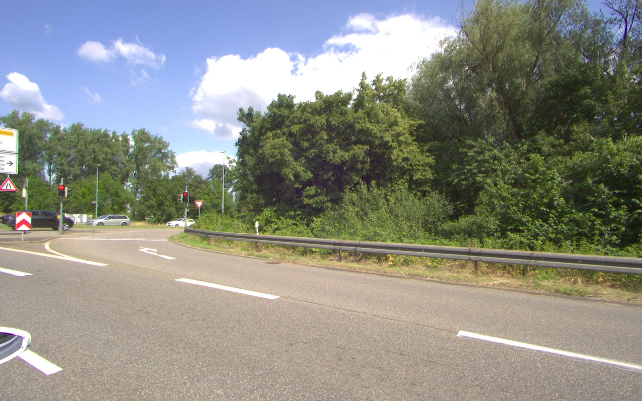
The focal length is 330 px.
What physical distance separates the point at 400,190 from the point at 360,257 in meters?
14.2

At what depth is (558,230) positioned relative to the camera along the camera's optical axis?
9828 millimetres

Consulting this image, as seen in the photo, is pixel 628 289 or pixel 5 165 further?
pixel 5 165

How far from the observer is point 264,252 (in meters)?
12.3

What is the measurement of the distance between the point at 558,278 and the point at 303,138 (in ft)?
59.5

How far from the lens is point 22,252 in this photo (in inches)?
432

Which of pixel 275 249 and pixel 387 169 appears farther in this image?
pixel 387 169

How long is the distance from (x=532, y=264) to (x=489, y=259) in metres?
0.88

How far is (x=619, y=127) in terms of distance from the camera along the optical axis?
489 inches

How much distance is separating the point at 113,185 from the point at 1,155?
68.5m

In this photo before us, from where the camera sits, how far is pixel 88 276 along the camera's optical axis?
7.49 meters

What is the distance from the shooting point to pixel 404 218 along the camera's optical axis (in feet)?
55.9

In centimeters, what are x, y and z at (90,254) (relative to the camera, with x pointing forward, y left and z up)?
(1107, 778, -154)

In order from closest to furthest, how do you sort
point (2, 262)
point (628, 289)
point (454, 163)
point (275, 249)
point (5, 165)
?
point (628, 289) → point (2, 262) → point (275, 249) → point (5, 165) → point (454, 163)

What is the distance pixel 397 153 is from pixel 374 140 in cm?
181

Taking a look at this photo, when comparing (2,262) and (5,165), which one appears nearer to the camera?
(2,262)

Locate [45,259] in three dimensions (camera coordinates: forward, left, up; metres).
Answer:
(9.83, 8.26, -1.52)

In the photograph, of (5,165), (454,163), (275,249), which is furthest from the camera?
(454,163)

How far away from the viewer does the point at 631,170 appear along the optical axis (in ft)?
31.0

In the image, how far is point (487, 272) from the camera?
8248mm

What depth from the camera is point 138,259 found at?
33.8ft

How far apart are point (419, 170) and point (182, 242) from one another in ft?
55.4

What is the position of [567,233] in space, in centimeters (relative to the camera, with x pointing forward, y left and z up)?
(976, -732, -78)
